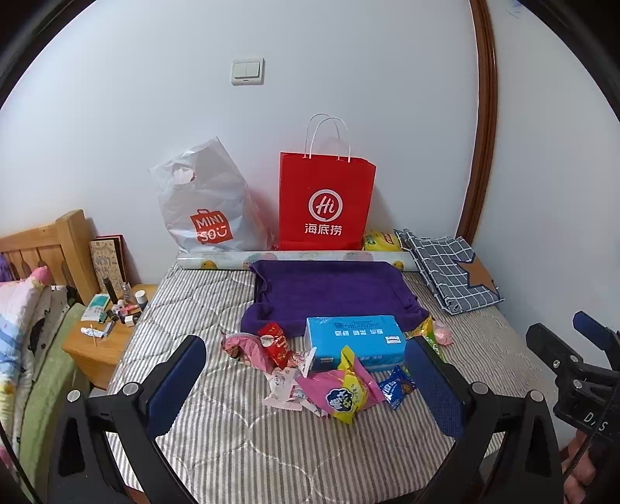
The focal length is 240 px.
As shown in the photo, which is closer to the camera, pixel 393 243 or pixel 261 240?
pixel 261 240

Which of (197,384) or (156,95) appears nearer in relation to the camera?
(197,384)

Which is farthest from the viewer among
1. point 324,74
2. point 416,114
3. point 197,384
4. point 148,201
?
point 148,201

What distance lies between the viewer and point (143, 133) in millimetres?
506

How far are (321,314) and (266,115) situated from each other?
53.2 cm

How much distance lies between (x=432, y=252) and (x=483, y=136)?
482 mm

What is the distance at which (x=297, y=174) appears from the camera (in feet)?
1.725

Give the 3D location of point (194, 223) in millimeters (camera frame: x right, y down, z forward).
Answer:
(-271, -111, 527)

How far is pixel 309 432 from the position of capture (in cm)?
26.3

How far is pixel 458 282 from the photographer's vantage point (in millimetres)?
557

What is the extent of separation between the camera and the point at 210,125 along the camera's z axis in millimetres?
537

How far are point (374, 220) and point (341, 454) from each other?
2.191 feet

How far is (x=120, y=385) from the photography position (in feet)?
0.857

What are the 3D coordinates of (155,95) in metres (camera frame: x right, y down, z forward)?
(-0.440, -0.509, 0.451)

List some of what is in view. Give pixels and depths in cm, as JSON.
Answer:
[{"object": "wooden nightstand", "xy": [116, 344], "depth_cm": 50.2}, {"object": "paper roll", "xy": [294, 257], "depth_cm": 57.2}, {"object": "red paper bag", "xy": [325, 202], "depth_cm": 56.7}, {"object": "purple towel", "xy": [329, 291], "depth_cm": 52.9}, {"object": "blue tissue pack", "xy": [355, 341], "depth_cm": 33.6}, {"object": "small blue packet", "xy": [395, 387], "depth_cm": 30.7}]

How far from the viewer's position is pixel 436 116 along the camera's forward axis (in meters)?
0.565

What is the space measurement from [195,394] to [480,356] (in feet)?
1.747

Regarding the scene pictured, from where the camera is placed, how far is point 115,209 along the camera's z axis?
1.999ft
